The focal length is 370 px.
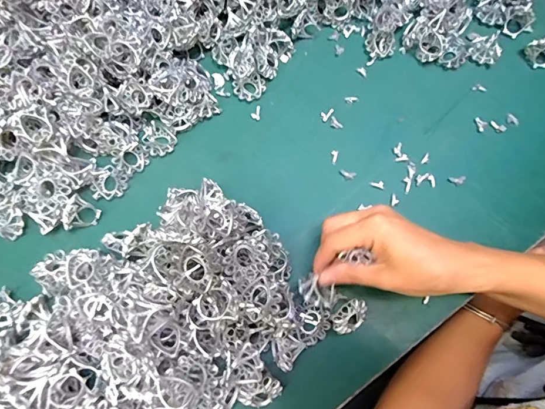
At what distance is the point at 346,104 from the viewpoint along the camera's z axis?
402mm

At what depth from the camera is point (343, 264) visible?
301 millimetres

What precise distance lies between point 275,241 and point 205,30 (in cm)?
25.5

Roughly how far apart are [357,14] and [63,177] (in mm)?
362

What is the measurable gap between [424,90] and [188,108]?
0.253m

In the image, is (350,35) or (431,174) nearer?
(431,174)

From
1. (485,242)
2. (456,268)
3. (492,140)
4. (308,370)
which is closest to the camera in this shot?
(456,268)

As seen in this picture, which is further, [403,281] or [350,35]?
[350,35]

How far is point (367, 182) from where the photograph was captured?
370 mm

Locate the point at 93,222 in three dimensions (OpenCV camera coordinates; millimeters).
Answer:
(-171, 17, 364)

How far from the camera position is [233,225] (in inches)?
11.48

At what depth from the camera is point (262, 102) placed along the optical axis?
1.326ft

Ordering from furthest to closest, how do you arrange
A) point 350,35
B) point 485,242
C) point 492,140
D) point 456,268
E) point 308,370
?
point 350,35 → point 492,140 → point 485,242 → point 308,370 → point 456,268

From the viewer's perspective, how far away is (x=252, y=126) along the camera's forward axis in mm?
395

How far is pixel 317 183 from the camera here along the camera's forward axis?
375mm

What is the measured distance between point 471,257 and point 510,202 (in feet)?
0.430

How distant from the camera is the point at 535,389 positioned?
29.4 centimetres

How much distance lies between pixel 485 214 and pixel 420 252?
13.2cm

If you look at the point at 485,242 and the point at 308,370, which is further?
the point at 485,242

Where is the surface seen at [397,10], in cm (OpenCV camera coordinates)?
(13.9, -21.4, 41.0)

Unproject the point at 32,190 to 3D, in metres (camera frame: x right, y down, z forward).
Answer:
(-0.218, -0.013, 0.349)

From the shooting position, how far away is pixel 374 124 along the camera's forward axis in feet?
1.293

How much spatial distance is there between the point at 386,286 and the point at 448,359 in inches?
5.37
